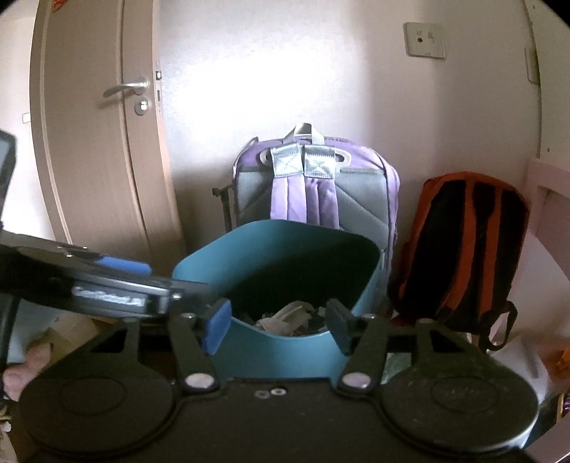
Between the trash at (285, 317) and the spot at (142, 291), which is further from where the shot was taken? Answer in a sentence. In terms of distance to the camera, between the spot at (142, 291) and the trash at (285, 317) the larger belongs to the trash at (285, 317).
What's the z-distance of the spot at (368, 64) from the camera? Answer in a sentence. The spot at (368, 64) has a depth from the camera of 46.4cm.
For my depth test, please say which of the door at (96, 142) and the spot at (222, 435) is the farther object. Answer in a sentence. Ranking the door at (96, 142) and the spot at (222, 435) by depth, the farther comes out as the door at (96, 142).
Please compare the spot at (100, 295) and the spot at (414, 115) and say which is nearer to the camera. Answer in a sentence. Of the spot at (100, 295) and the spot at (414, 115), the shallower in depth is the spot at (100, 295).
the camera and the spot at (272, 81) less than 27cm apart? Answer yes or no. no
How far is the spot at (202, 196) from where the picture was taken? Answer in a sentence. In camera coordinates, the spot at (202, 196) has a depth of 80.6cm.
Compute the norm of the vector from the spot at (414, 115) to the door at (96, 142). Answer in a sentence. The segment joining the spot at (414, 115) and the door at (96, 142) has a length of 94.3cm.
